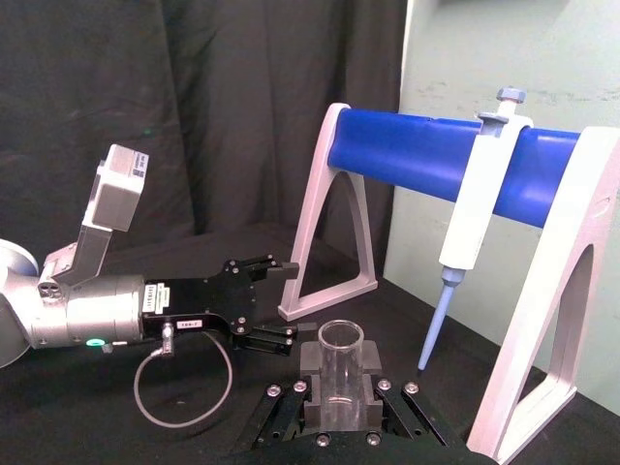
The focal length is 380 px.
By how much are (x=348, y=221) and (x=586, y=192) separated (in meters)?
0.72

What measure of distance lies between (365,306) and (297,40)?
1.747 feet

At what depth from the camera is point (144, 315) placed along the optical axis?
32.2cm

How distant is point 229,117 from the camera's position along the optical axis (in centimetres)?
75.0

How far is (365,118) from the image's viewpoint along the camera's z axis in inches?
16.58

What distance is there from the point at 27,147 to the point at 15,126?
0.113 feet

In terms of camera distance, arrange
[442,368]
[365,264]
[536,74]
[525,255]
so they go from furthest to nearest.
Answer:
[525,255], [536,74], [365,264], [442,368]

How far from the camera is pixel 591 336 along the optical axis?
670mm

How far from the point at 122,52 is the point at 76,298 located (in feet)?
1.54

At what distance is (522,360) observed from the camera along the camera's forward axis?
279 millimetres

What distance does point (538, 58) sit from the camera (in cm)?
63.6

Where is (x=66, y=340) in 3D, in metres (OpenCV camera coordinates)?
(-0.195, 0.086, 0.304)

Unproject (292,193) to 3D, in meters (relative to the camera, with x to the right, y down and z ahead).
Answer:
(-0.039, -0.093, 0.886)

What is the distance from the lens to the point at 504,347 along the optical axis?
29.0 cm

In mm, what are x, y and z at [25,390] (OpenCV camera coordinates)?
(-299, 167, 399)

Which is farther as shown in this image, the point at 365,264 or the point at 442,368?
the point at 365,264

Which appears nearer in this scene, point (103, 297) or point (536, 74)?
point (103, 297)

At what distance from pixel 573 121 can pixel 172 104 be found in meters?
0.68

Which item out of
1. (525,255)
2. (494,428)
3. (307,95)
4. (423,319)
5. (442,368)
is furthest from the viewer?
(307,95)

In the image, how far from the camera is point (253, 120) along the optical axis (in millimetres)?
775

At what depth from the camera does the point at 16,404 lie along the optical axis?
384 mm

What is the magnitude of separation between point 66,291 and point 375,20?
0.77 m

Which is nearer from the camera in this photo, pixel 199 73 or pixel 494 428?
pixel 494 428
